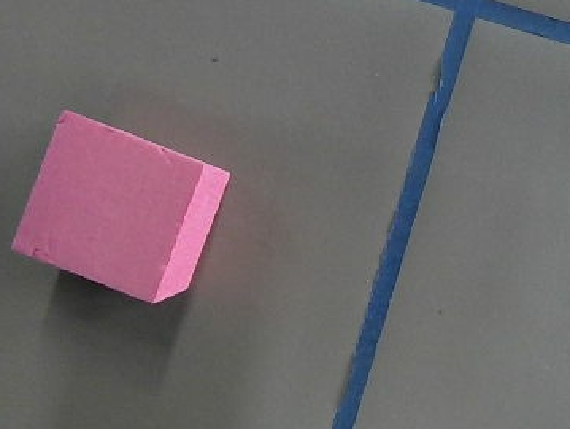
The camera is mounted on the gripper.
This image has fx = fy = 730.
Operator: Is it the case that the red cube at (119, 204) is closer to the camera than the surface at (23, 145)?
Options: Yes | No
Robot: Yes
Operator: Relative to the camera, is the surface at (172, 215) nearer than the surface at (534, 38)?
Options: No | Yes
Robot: Yes
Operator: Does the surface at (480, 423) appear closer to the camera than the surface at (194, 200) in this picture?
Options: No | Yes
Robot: No
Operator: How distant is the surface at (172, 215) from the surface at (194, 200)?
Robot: 0.5 inches
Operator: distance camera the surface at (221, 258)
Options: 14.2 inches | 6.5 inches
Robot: 14.2 inches
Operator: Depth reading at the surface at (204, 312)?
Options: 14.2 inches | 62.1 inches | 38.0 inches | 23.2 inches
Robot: 14.2 inches
